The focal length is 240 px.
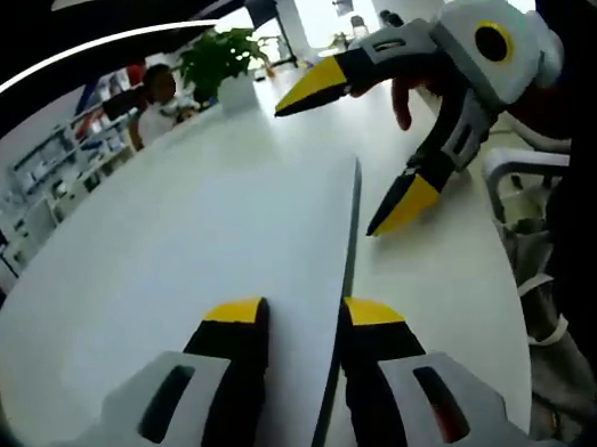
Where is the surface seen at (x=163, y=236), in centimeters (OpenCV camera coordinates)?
(-15.0, 1.8, 24.0)

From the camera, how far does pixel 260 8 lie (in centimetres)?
147.9

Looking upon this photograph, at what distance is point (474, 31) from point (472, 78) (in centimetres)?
3.6

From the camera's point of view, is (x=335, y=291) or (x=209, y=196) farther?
(x=209, y=196)

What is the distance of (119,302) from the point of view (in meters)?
0.174

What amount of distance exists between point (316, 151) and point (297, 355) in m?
0.257

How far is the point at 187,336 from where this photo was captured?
12.7 cm

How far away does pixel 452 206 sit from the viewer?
159mm

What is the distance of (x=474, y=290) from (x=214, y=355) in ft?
0.437

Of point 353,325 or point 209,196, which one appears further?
point 209,196

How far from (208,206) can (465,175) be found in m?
0.264

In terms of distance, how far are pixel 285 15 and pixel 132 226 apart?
19.734 ft

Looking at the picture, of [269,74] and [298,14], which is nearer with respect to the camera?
[269,74]

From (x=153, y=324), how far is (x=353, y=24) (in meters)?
1.080

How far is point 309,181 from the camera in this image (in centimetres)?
21.8

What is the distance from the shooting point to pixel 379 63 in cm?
11.5

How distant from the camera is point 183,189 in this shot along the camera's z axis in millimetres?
354

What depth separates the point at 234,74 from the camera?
2.211 feet

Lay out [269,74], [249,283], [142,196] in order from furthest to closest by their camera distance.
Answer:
[269,74], [142,196], [249,283]

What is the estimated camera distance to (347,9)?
79.55 inches

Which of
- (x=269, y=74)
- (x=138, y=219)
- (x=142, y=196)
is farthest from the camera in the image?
(x=269, y=74)

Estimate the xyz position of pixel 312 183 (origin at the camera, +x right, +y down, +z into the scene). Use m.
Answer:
(0.012, -0.036, 0.214)

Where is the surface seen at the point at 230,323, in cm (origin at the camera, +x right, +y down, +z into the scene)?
(-2.7, 4.0, 8.8)
